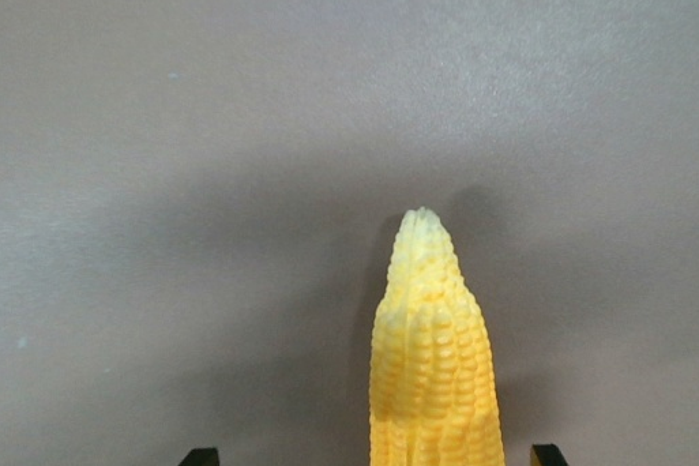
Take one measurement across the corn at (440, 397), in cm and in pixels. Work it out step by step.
Actual span ≈ 3.9 cm
Opposite edges: (371, 401), (495, 395)
Apparent span = sqrt((495 - 371)^2 + (401 - 395)^2) = 124 px
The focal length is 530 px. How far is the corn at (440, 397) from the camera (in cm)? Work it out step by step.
Depth = focal length * actual span / apparent span = 530 * 3.9 / 124 = 16.7 cm
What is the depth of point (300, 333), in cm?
20.6
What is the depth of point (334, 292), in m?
0.20
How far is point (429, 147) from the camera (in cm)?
19.0
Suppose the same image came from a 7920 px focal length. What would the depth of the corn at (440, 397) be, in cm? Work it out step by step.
Depth = focal length * actual span / apparent span = 7920 * 3.9 / 124 = 249.1 cm
